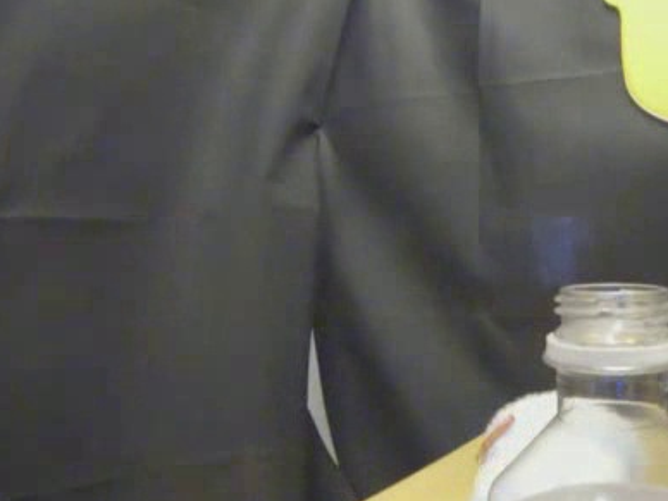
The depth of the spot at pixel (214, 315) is 83 centimeters.
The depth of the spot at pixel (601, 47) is 70 centimeters.
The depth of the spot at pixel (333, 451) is 95 centimeters.
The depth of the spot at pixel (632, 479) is 9 centimeters.
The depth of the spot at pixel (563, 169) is 72 centimeters.
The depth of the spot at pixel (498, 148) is 79 centimeters.
